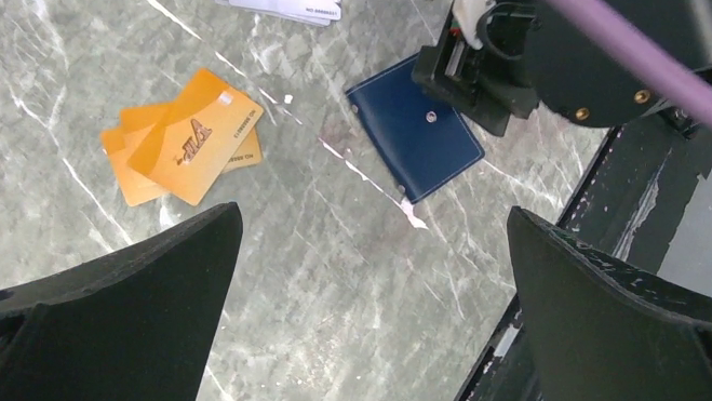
With the origin at the thin orange-gold card @ (182,156) and x increasing to the right in the image, is the wallet's x coordinate negative or positive?
=> positive
Would a person facing the camera see the thin orange-gold card @ (182,156) to the right of the wallet?
=> yes
